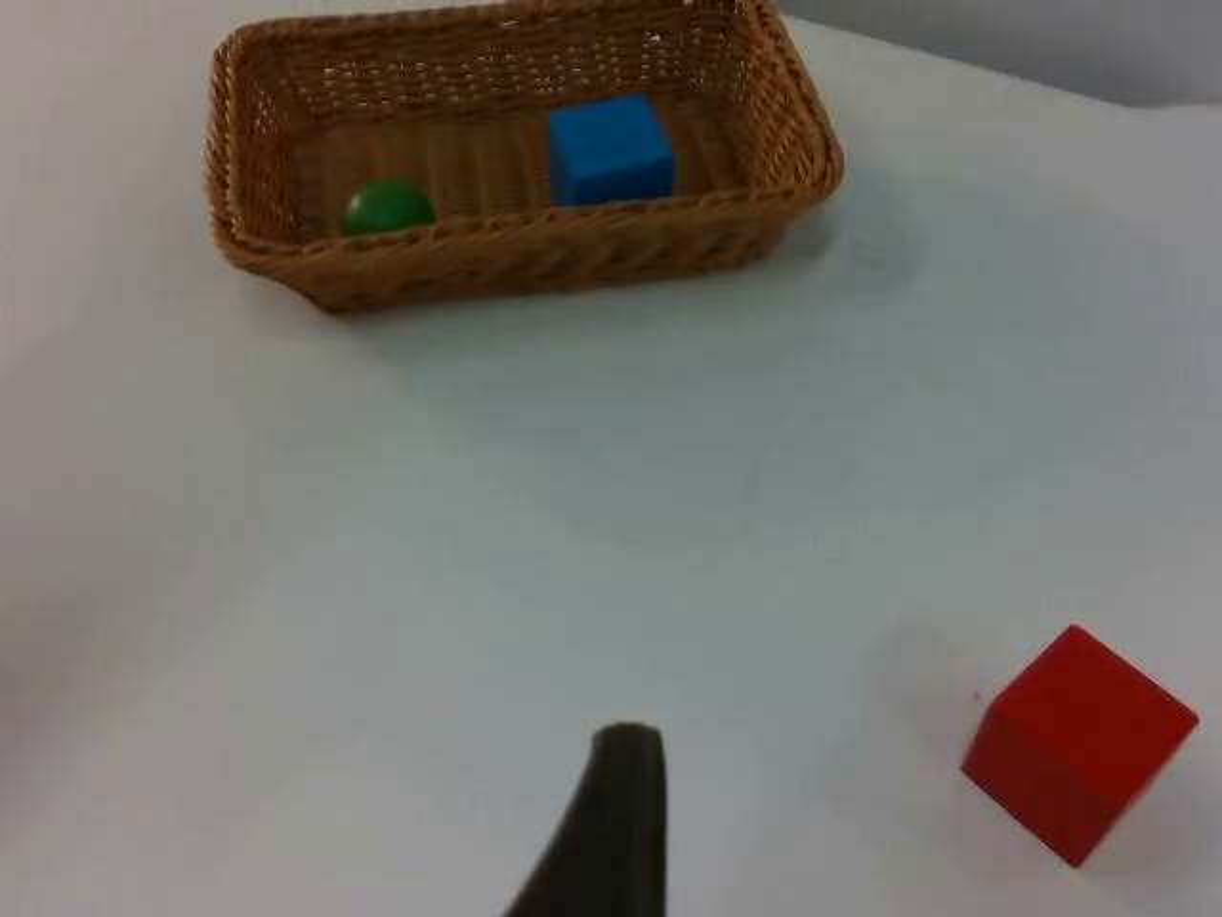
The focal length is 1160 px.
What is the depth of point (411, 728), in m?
0.430
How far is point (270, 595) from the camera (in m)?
0.468
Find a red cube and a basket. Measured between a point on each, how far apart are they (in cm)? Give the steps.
Red cube: at (1079, 747), depth: about 37.1 cm
Basket: at (556, 251), depth: about 54.4 cm
Difference in the image plane: about 26.0 cm
Depth difference = 54.4 - 37.1 = 17.3 cm
Straight-line distance = sqrt(difference in the image plane^2 + depth difference^2) = sqrt(26.0^2 + 17.3^2) = 31.2 cm
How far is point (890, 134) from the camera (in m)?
0.667
